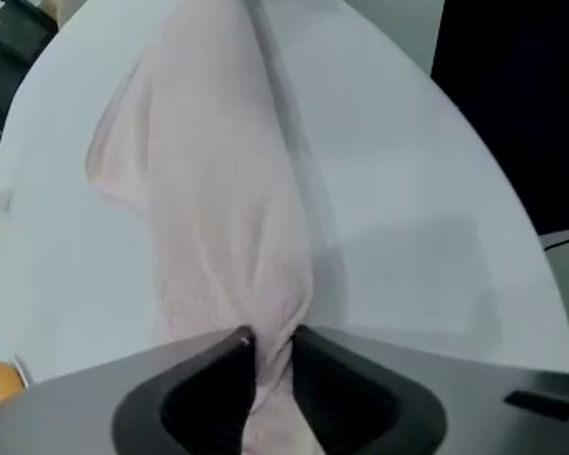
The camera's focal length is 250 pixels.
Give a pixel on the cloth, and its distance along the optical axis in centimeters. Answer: (215, 149), 13.8cm
